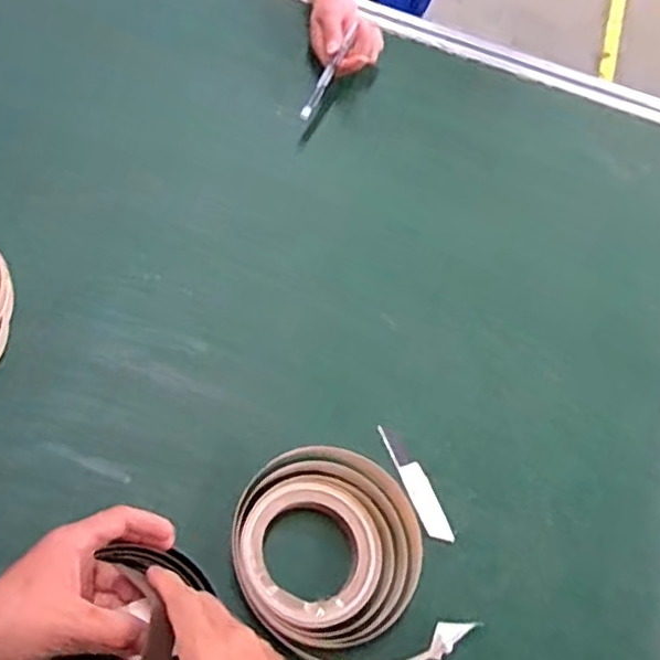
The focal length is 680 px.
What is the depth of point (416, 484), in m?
0.577
